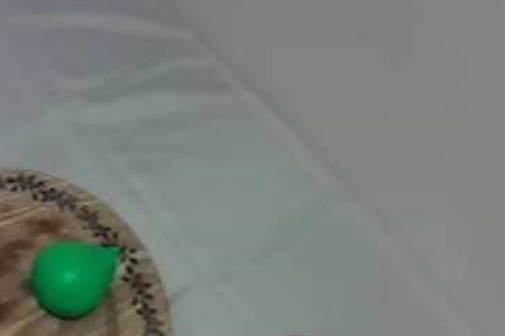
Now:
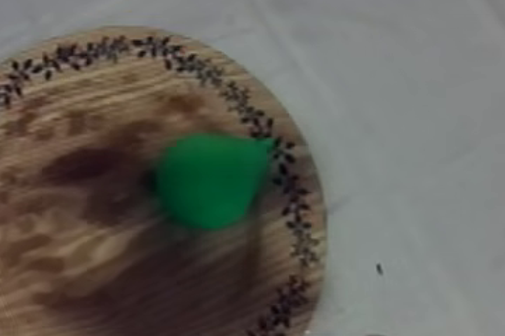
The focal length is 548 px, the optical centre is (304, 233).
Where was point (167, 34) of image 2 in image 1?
[33, 173]
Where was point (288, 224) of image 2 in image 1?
[137, 311]
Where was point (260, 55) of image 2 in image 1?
[105, 185]
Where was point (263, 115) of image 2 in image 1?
[109, 230]
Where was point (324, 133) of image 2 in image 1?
[160, 241]
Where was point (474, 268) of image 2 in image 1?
[302, 333]
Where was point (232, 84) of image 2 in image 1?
[84, 208]
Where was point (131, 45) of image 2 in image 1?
[5, 182]
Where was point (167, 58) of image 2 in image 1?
[34, 191]
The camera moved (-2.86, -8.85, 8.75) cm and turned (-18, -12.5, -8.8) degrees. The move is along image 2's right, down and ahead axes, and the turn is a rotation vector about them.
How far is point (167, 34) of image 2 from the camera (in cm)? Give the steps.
In image 1: (33, 173)
Lens distortion: too large to triangulate
Depth ≈ 38.2 cm
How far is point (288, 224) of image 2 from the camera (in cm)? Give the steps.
In image 1: (137, 311)
Lens distortion: too large to triangulate
Depth ≈ 38.6 cm
